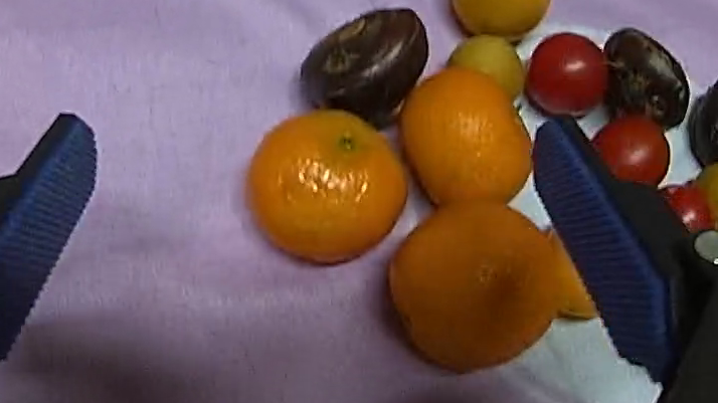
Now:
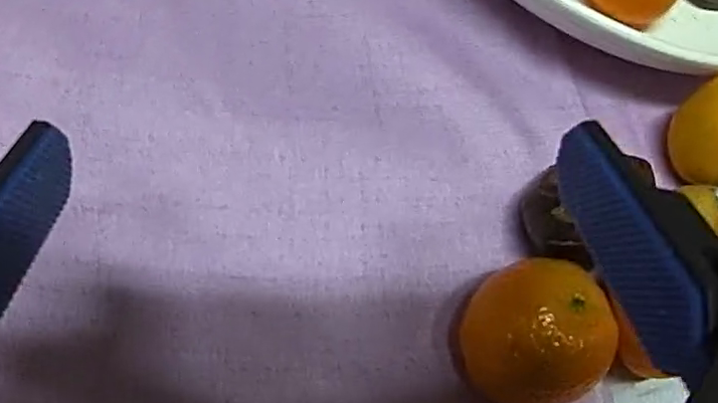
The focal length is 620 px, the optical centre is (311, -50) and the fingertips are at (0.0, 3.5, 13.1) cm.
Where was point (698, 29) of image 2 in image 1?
out of view
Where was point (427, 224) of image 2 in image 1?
[212, 102]
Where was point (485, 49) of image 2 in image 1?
out of view
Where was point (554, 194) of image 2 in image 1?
[323, 54]
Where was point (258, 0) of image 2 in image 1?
out of view
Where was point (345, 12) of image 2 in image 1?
out of view
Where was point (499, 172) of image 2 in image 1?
[278, 48]
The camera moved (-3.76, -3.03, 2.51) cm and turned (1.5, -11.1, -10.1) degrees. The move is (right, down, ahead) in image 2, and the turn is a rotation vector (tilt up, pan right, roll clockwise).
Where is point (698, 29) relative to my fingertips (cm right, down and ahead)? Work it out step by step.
Same point in image 1: out of view, so can't triangulate
Depth by eye ~ 23.2 cm
Right of the camera ~ 17.0 cm
Down from the camera ~ 3.5 cm
Offset = (right, down, depth) - fingertips = (17.0, 3.5, 23.2) - (0.0, 3.5, 13.1) = (17.0, 0.0, 10.1) cm
Between the fingers? no
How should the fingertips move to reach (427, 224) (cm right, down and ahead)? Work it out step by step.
Same point in image 1: (212, 102)
Lens distortion: too large to triangulate
Depth by eye ~ 16.8 cm
Right of the camera ~ 3.4 cm
Down from the camera ~ 8.1 cm
Offset = (right, down, depth) - fingertips = (3.4, 8.1, 16.8) - (0.0, 3.5, 13.1) = (3.4, 4.6, 3.7) cm
Between the fingers? no
